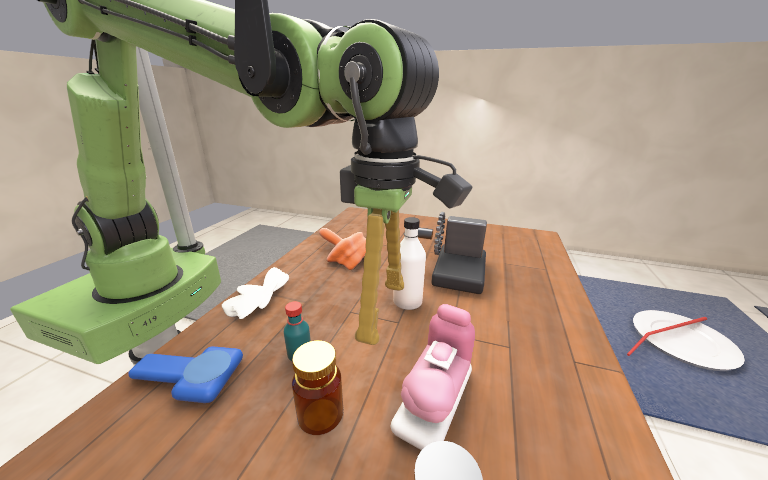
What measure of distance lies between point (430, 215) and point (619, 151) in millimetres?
1705

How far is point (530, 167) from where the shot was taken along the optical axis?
2826mm

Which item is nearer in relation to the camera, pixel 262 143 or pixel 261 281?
pixel 261 281

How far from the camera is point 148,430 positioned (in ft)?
1.822

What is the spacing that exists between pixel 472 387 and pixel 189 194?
13.706 feet

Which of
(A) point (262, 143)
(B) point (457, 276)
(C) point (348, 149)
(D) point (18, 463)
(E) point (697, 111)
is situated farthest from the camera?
(A) point (262, 143)

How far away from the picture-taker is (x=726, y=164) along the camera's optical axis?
2.393 metres

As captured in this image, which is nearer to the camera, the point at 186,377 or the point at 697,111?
the point at 186,377

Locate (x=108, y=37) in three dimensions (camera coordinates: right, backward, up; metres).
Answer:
(-0.444, -0.498, 0.326)

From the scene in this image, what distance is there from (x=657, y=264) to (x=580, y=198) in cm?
89.3

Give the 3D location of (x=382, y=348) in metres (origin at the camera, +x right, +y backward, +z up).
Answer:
(-0.004, -0.743, -0.261)

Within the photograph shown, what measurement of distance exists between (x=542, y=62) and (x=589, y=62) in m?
0.336

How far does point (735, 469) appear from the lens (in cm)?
123.0

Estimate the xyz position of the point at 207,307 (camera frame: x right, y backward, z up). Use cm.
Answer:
(-119.8, -209.7, -45.8)

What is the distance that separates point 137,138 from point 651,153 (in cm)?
330.8

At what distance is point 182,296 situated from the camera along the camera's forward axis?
85.9cm

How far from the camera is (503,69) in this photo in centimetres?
259.4

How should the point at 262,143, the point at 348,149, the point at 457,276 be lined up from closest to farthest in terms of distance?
the point at 457,276 < the point at 348,149 < the point at 262,143

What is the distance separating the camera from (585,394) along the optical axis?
2.080ft

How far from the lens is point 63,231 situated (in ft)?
8.839

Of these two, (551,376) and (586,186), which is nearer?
(551,376)

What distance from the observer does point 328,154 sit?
11.138 feet

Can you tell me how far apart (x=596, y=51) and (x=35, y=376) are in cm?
411.4
